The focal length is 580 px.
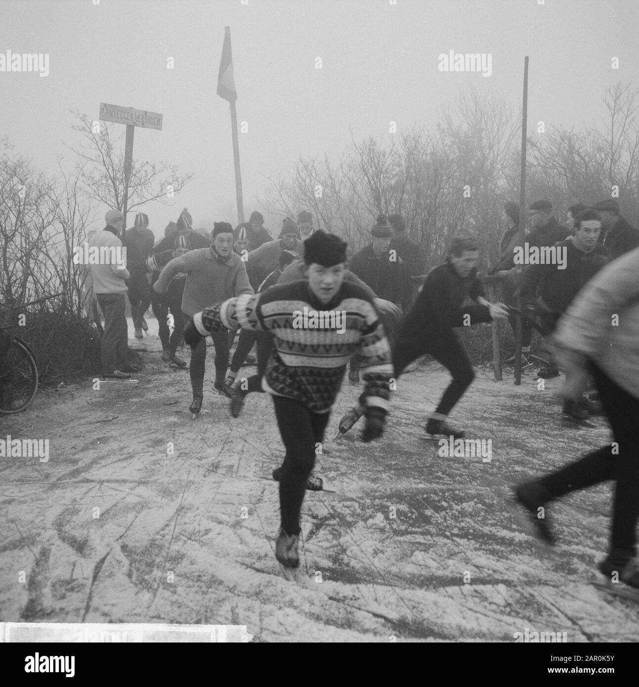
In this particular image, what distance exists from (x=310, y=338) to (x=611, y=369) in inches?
55.5

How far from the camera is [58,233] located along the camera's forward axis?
7.79m

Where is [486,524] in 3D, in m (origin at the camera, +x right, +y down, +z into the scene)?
(1.00, 1.08, 3.50)

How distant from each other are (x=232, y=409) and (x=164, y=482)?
76 centimetres

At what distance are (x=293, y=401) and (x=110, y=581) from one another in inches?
50.5

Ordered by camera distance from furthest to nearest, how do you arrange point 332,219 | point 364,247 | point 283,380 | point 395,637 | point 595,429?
point 332,219, point 364,247, point 595,429, point 283,380, point 395,637

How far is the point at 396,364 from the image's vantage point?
5.14 meters

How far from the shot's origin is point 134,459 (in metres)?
4.84

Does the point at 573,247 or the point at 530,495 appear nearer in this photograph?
the point at 530,495

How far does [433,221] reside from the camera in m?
9.50

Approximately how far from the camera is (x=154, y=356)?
29.7 feet

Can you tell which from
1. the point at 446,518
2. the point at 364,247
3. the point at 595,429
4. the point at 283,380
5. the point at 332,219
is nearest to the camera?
the point at 283,380

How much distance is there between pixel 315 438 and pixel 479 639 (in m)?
1.25

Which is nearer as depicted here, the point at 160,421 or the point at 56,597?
the point at 56,597

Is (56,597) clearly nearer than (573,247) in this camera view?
Yes

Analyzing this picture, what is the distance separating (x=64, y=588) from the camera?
288 centimetres

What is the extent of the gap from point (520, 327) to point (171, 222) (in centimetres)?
602

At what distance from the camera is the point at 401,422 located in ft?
19.0

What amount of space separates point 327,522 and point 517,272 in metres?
4.87

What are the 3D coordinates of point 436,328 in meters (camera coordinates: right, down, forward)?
(0.98, -0.12, 4.88)

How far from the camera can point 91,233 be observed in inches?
313

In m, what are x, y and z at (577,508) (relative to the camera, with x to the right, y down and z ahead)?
(1.62, 1.04, 3.68)

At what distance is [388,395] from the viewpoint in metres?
3.10
